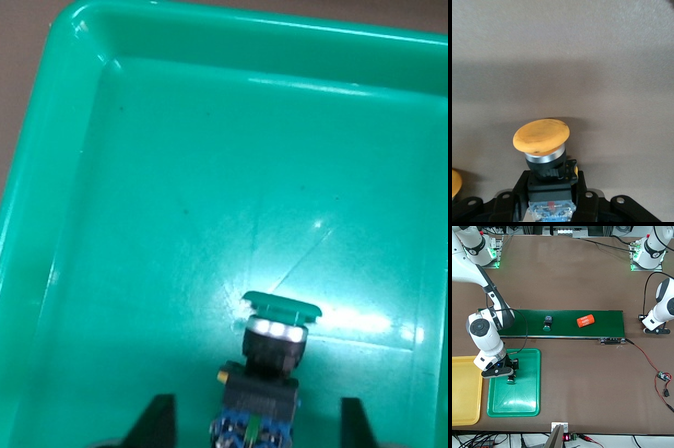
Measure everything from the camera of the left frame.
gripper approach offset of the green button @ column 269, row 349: 3 cm
